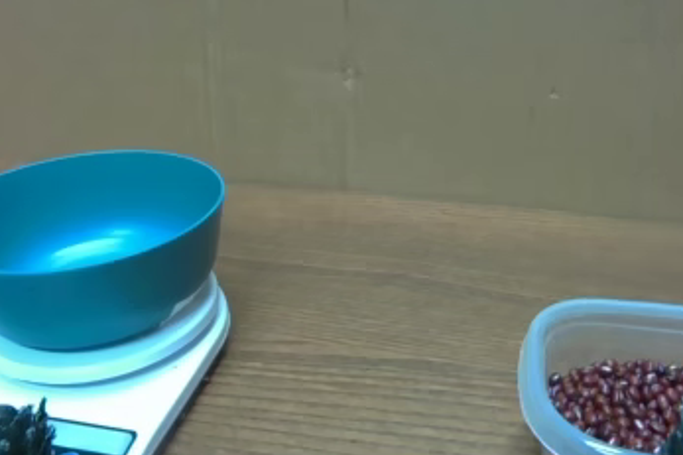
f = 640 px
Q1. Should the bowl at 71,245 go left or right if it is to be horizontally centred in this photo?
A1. right

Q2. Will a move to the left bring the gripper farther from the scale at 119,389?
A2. no

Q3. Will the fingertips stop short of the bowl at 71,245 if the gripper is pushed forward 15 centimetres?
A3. yes

